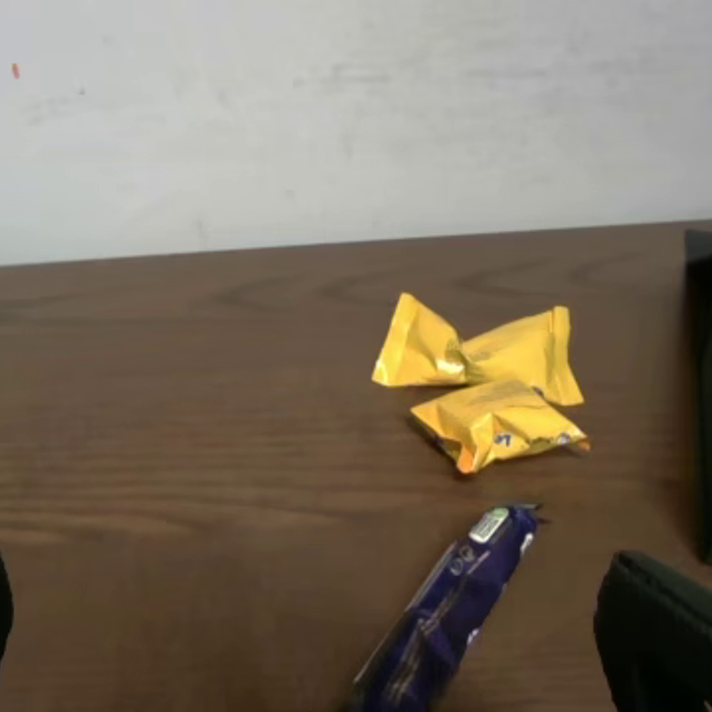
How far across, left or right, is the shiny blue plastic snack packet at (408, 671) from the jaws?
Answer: right by 38 mm
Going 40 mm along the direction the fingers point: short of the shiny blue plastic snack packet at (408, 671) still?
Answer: yes
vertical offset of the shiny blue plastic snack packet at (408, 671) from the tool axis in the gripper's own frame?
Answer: down by 117 mm
